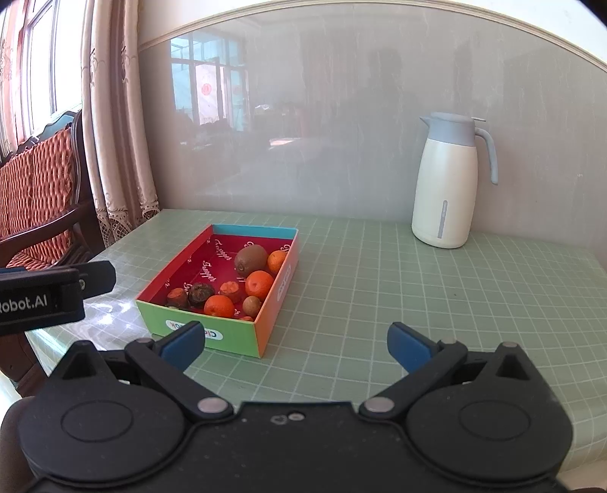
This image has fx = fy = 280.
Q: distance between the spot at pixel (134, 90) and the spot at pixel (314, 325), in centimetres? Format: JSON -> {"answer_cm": 75.1}
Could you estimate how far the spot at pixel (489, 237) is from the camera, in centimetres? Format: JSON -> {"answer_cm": 53.3}
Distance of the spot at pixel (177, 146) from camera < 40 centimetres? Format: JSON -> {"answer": false}
